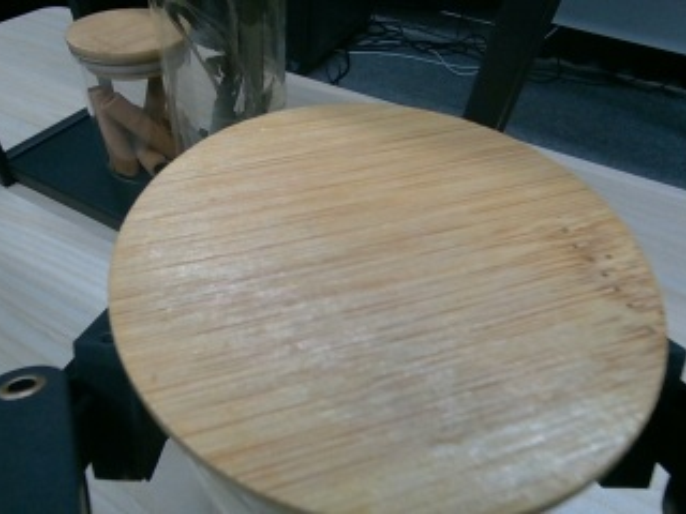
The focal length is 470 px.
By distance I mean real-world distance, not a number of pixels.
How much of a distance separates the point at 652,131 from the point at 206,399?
2.049 metres

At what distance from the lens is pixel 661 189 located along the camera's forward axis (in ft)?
1.238

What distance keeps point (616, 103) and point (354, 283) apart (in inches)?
83.77

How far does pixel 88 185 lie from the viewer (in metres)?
0.293

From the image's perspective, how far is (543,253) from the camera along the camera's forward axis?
0.250ft

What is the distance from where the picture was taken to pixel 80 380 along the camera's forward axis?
7.6cm

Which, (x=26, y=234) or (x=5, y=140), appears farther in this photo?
(x=5, y=140)

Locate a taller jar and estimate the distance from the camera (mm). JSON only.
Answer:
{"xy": [224, 54], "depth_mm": 216}

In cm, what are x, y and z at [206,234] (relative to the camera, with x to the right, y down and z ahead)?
(-2.2, -0.4, 7.3)

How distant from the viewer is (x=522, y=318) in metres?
0.068

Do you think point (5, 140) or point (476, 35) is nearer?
point (5, 140)

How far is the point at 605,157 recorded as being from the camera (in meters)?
1.574

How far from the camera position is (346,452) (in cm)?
5.3

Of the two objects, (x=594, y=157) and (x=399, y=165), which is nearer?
(x=399, y=165)

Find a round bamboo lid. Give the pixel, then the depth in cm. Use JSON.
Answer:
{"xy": [391, 311], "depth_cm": 6.6}

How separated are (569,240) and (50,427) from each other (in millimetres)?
83

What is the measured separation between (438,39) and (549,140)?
31.41 inches

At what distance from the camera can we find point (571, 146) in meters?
1.595

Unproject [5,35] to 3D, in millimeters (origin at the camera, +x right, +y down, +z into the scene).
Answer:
(-360, -237, 468)
